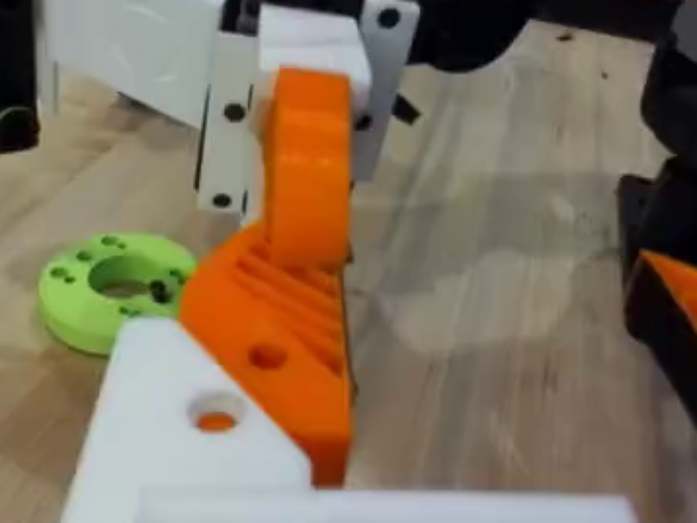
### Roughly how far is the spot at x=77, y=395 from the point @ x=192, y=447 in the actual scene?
about 0.232 metres

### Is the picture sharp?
No, the picture is rather soft and blurry.

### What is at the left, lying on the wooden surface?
It is a green ring-shaped part with a large center opening and small holes around it.

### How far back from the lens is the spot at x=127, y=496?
about 0.131 metres

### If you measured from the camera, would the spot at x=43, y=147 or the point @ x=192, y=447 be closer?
the point @ x=192, y=447

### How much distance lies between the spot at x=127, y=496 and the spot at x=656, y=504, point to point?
about 0.294 metres

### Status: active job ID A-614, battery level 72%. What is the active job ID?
A-614

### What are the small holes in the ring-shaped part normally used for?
Holes like these are normally used for screws or bolts to fasten the part.

